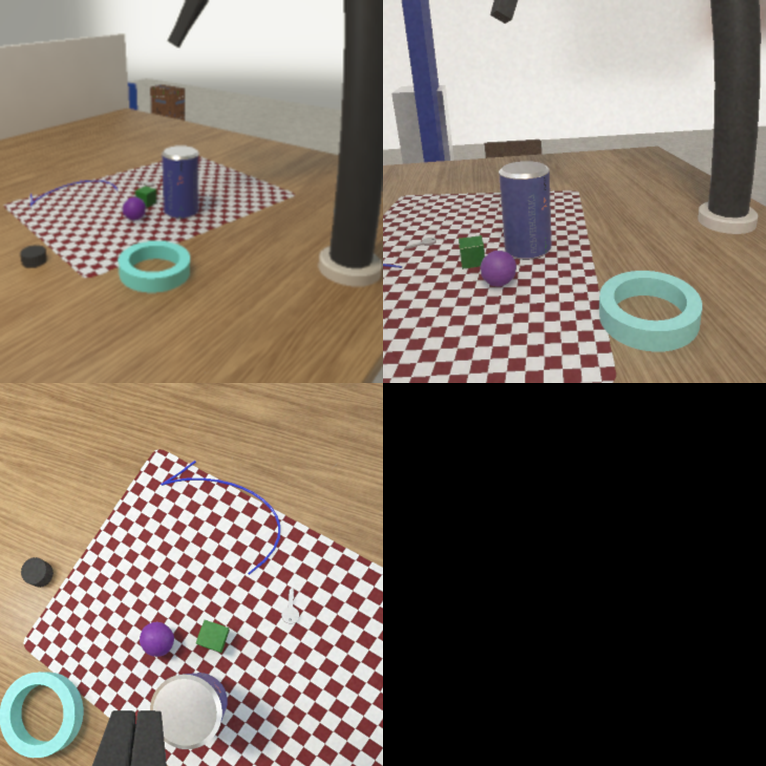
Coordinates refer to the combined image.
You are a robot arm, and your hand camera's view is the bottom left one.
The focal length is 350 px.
Can you tell me the distance from the gripper's fingers to the cap? (Unit: centimetres) Return JSON.
Answer:
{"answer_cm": 40.0}
How far do I need to slide sideways to line up with the cube? (Unit: centimetres) Return JSON. Use signs: + is right.
Answer:
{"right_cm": 6.6}
Is the roll of tape on the gripper's right or left side? Return JSON.
Answer:
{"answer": "left"}
Would the hand remain short of the can following a 20 cm forward move along its axis? Return JSON.
Answer:
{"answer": false}
How far in front of the end effector tip, along its axis, is the ball? (Unit: centimetres) Return JSON.
Answer:
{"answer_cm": 26.4}
What direction, left or right, puts the gripper in line with the can? Return JSON.
Answer:
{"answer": "right"}
